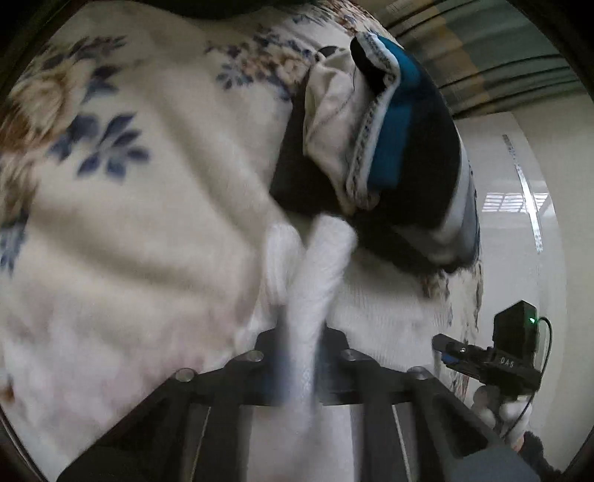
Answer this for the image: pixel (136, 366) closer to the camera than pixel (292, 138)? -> Yes.
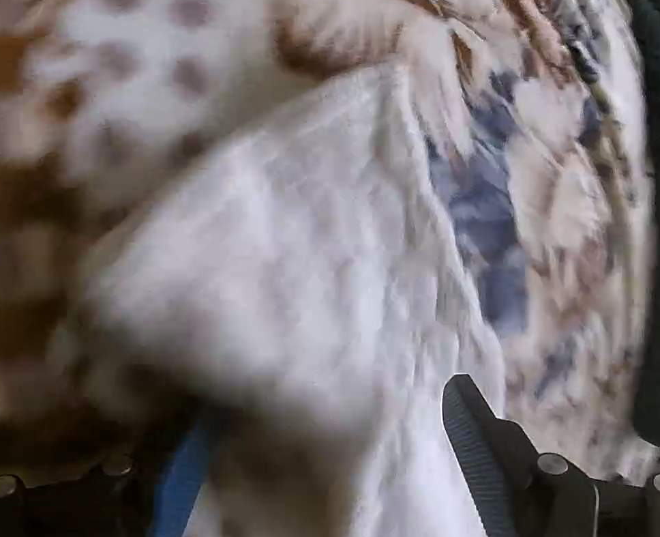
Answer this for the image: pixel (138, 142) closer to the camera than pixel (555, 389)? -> Yes.
